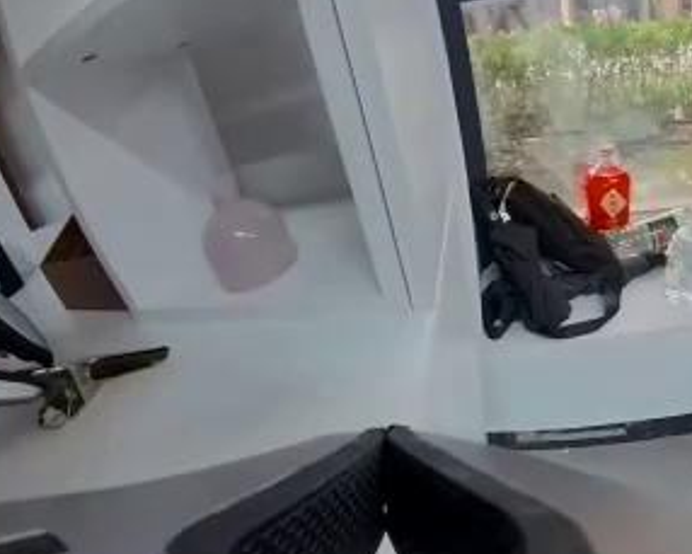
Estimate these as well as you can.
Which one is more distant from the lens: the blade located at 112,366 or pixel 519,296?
Pixel 519,296

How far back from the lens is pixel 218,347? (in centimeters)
27.1 cm

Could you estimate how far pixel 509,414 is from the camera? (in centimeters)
73.2 cm

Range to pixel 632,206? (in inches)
28.5 in

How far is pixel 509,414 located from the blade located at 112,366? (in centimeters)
74.5 cm

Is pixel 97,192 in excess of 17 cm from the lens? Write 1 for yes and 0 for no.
1

